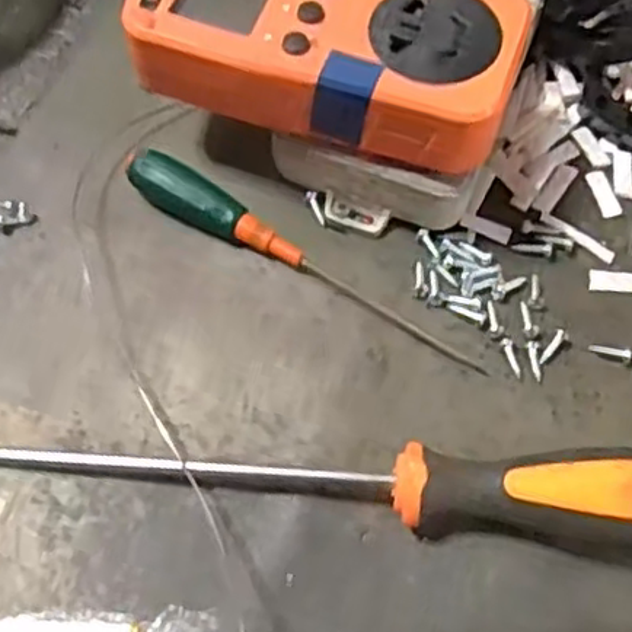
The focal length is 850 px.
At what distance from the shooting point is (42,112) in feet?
1.117

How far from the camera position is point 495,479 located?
25.6 cm

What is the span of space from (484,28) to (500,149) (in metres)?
0.065

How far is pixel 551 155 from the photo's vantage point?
1.077 feet

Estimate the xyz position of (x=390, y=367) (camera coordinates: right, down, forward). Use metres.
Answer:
(0.026, 0.018, 0.294)

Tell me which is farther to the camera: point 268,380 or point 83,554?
point 268,380

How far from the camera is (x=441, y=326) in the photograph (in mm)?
298

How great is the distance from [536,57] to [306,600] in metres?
0.232

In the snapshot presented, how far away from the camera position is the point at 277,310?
11.92 inches

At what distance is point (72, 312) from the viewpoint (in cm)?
30.3

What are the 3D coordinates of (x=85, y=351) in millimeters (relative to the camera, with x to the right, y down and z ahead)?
(-81, 12, 297)

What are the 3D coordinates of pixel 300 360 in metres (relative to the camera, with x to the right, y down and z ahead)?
(-0.005, 0.015, 0.295)

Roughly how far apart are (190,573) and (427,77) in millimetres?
171

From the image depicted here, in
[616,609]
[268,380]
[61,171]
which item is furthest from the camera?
[61,171]

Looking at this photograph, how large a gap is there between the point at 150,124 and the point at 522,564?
0.214 meters

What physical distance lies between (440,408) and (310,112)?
108 mm

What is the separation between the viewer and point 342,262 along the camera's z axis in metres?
0.310

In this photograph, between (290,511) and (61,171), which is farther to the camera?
(61,171)

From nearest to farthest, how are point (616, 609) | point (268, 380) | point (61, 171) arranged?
1. point (616, 609)
2. point (268, 380)
3. point (61, 171)

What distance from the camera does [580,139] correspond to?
13.10 inches

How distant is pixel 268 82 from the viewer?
0.273 meters

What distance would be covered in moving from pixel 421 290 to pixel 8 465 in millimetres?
152
